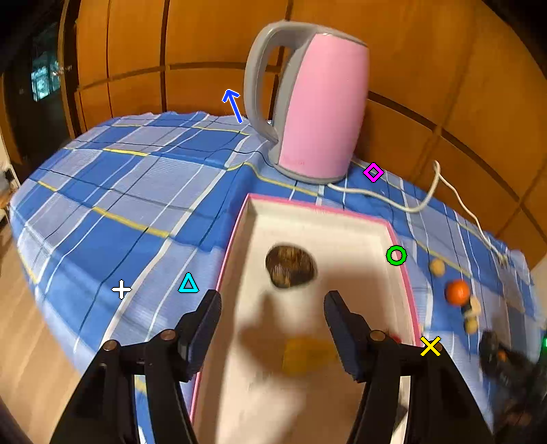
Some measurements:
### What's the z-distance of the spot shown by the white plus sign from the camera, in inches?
about 6.6in

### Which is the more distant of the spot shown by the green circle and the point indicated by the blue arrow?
the point indicated by the blue arrow

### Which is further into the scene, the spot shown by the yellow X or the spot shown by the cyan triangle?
the spot shown by the cyan triangle

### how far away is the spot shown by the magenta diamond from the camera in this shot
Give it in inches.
about 15.0in

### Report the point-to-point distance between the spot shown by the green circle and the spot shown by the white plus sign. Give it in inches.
about 12.0in

